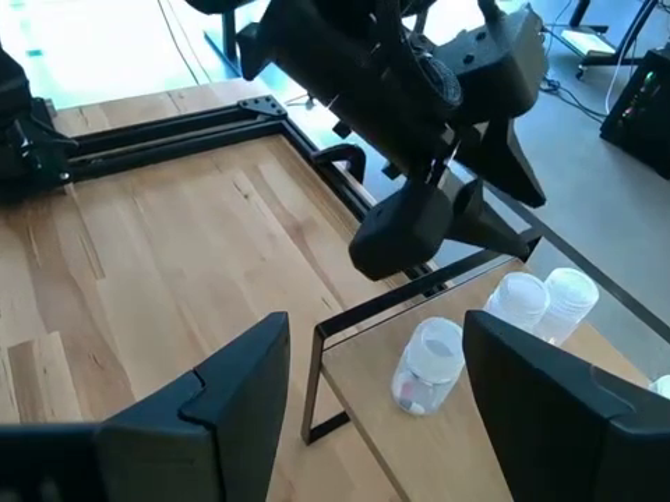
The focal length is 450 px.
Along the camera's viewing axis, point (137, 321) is 46.4 cm out.
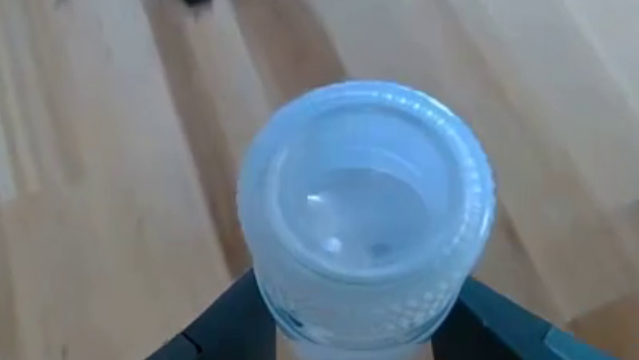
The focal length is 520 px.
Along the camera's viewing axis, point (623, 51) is 28.7 cm out.
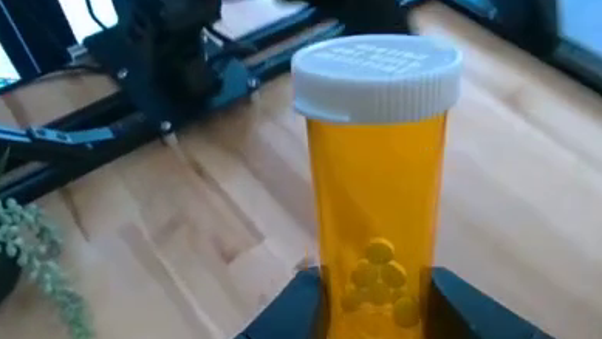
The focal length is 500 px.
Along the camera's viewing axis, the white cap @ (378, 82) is 7.7 cm out.
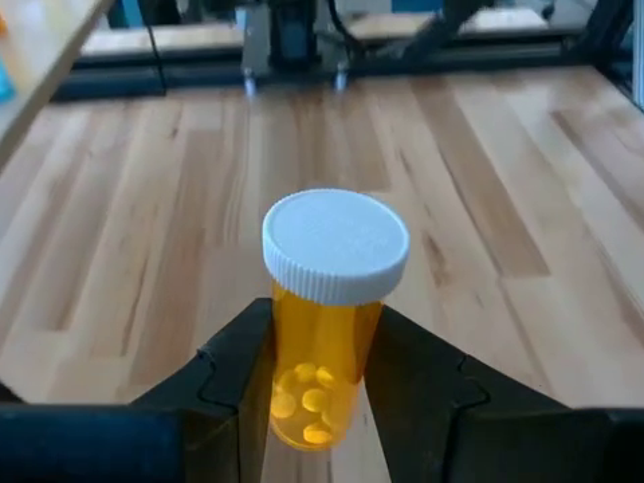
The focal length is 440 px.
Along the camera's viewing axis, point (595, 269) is 34.1 cm out.
